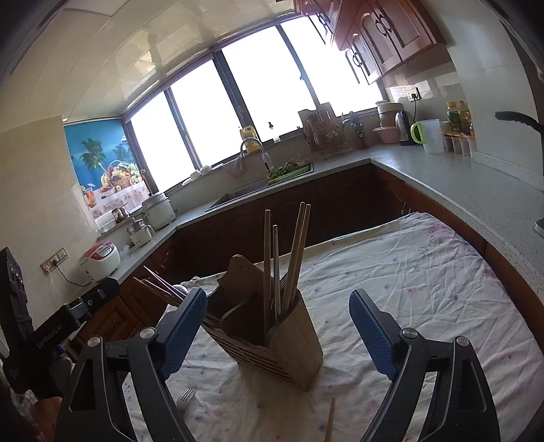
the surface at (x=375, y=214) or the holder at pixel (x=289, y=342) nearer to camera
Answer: The holder at pixel (x=289, y=342).
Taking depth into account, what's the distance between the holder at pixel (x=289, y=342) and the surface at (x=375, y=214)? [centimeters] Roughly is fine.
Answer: 120 cm.
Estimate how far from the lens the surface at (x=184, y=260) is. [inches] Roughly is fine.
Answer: 58 in.
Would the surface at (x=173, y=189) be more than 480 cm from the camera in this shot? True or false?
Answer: False.
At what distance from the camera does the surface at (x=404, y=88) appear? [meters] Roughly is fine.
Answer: 1.06 m.
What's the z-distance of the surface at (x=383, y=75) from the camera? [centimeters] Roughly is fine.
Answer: 84 cm.
